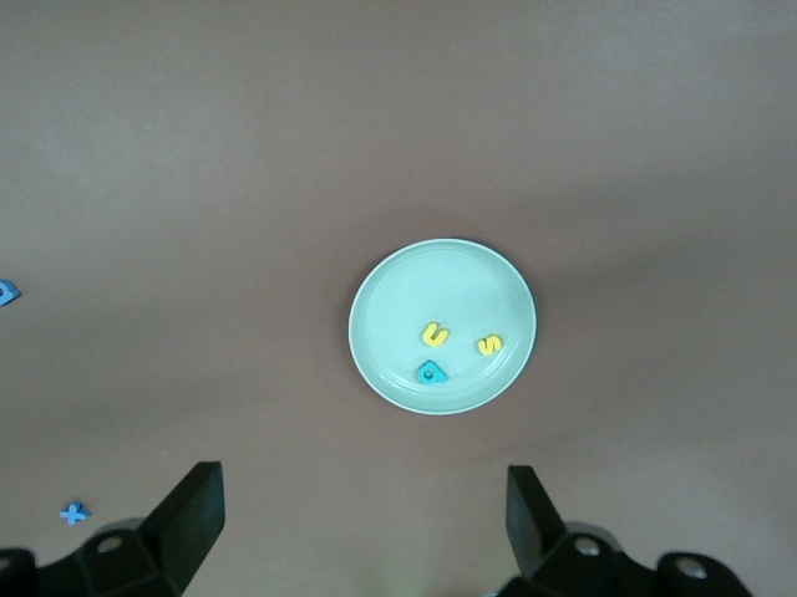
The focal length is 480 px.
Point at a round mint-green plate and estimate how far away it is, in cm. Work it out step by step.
Position in the image: (455, 285)
Edge pixels: (349, 327), (536, 327)
Size in the image = 536 - 349 = 187 px
Physical size ≈ 19.8 cm
Distance from the camera = focal length * physical size / size in the image = 480 * 19.8 / 187 = 50.8 cm
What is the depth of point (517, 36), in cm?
44.9
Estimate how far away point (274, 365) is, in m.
0.540
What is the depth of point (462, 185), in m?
0.488
